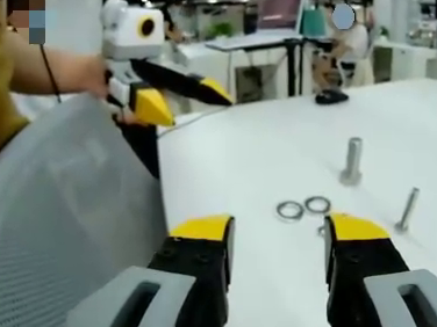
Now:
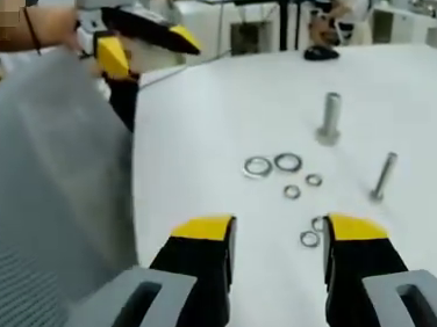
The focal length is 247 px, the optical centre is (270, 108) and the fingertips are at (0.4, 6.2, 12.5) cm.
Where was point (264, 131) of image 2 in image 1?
[287, 175]
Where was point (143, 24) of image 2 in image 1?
[171, 76]
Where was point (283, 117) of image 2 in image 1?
[305, 162]
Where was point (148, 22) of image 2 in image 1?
[176, 74]
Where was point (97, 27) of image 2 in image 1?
[131, 78]
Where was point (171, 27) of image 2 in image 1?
[201, 80]
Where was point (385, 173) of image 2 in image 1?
[409, 206]
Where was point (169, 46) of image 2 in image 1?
[201, 99]
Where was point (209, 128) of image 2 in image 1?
[236, 175]
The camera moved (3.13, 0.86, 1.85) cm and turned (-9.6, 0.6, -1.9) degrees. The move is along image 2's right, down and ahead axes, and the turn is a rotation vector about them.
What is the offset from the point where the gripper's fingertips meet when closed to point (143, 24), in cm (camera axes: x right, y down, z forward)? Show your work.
Same point in image 1: (171, 76)
Lens distortion: too large to triangulate
Estimated depth ~ 25.6 cm
Right of the camera ~ -15.3 cm
Down from the camera ~ -10.0 cm
Offset = (right, down, depth) - fingertips = (-15.3, -10.0, 25.6) - (0.4, 6.2, 12.5) = (-15.7, -16.2, 13.1) cm
Is that point where the fingertips would close? no
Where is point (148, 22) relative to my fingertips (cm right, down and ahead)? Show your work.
Same point in image 1: (176, 74)
Lens distortion: too large to triangulate
Estimated depth ~ 25.5 cm
Right of the camera ~ -14.6 cm
Down from the camera ~ -10.2 cm
Offset = (right, down, depth) - fingertips = (-14.6, -10.2, 25.5) - (0.4, 6.2, 12.5) = (-15.0, -16.4, 13.0) cm
Is that point where the fingertips would close? no
